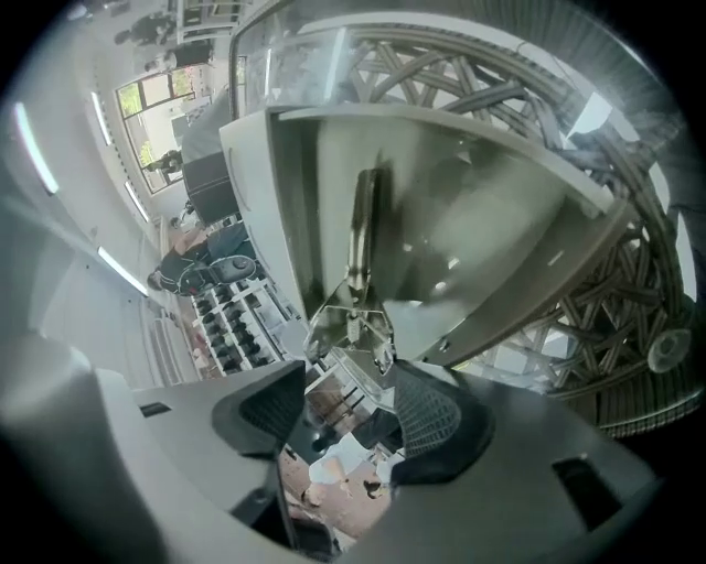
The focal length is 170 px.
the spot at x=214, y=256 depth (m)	1.335
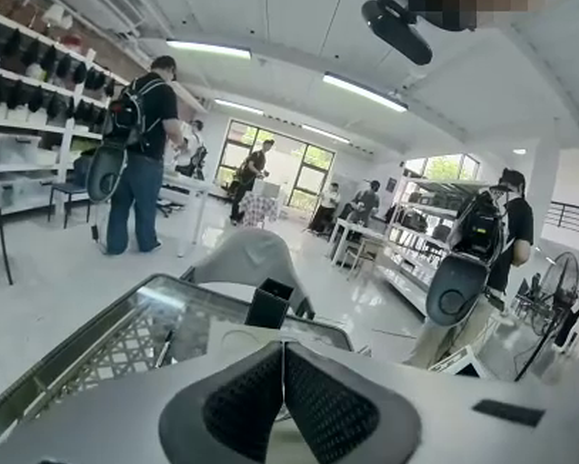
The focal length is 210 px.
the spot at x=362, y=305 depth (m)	2.384
